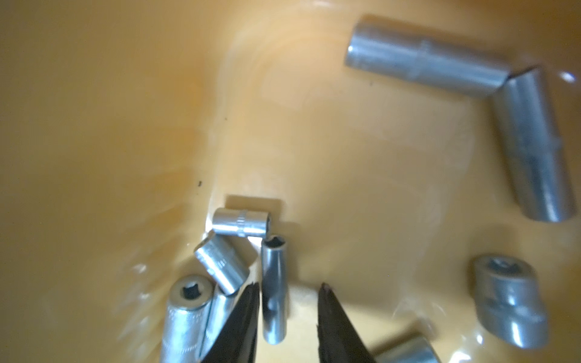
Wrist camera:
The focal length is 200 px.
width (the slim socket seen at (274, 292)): 0.012 m
